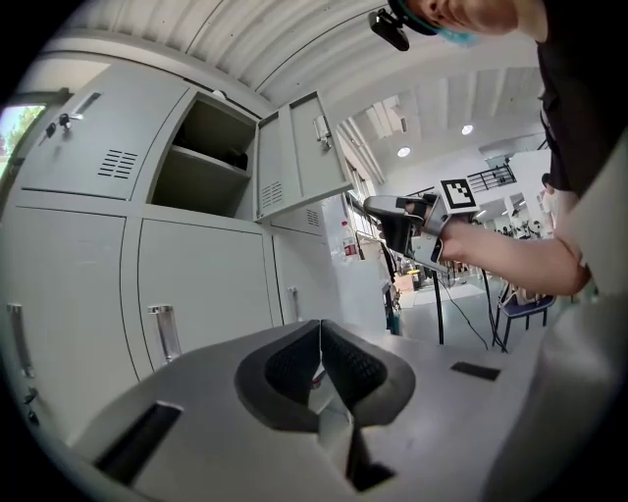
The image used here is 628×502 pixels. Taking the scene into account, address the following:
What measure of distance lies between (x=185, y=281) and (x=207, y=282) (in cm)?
4.0

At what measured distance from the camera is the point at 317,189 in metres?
0.309

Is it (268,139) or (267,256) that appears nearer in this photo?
(267,256)

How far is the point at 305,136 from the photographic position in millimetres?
346

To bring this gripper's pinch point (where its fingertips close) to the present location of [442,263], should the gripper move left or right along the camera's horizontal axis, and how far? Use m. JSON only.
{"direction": "right", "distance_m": 0.199}

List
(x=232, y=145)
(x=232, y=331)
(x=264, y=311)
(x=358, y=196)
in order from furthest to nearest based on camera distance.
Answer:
(x=358, y=196)
(x=232, y=145)
(x=264, y=311)
(x=232, y=331)

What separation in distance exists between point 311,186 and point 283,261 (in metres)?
0.207

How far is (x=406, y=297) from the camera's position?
124.96 inches

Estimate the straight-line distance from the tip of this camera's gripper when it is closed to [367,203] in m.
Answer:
0.215

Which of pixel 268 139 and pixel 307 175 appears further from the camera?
pixel 268 139

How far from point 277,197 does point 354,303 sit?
1.635 feet

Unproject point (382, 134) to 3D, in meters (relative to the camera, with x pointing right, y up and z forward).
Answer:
(2.099, 3.717, 3.870)

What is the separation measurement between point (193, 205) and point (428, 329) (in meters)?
2.621

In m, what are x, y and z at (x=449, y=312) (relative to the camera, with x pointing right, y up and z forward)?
(2.075, -0.989, 1.757)

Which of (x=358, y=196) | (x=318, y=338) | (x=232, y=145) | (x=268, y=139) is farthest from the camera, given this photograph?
(x=358, y=196)

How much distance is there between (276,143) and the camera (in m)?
0.395

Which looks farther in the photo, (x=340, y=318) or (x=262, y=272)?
(x=340, y=318)

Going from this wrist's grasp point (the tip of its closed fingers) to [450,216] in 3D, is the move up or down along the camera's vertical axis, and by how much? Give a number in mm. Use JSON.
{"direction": "up", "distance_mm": 103}

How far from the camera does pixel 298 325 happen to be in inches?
3.81

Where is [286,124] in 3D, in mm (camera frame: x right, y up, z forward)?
(-98, 396, 380)

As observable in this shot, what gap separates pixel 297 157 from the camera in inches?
13.57

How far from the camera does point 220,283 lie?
26.2cm

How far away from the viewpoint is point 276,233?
41.3 cm

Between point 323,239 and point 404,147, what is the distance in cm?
612.2

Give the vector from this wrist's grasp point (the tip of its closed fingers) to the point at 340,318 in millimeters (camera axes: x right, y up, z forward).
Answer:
(90, -232, 466)

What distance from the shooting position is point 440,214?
7.17 inches

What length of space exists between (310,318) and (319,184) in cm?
37.0
